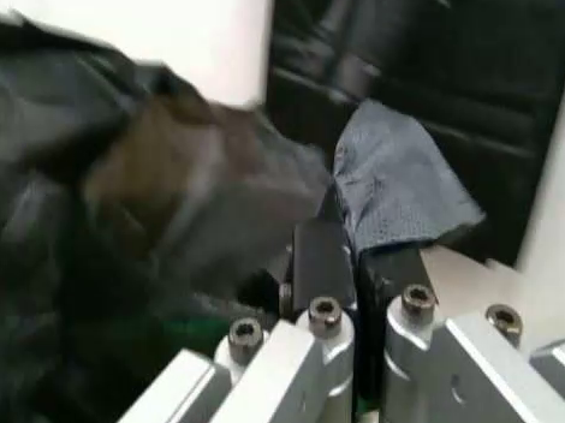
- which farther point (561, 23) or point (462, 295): Point (462, 295).
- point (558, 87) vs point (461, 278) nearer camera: Point (558, 87).
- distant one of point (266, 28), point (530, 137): Point (266, 28).
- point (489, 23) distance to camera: 13.7 inches.
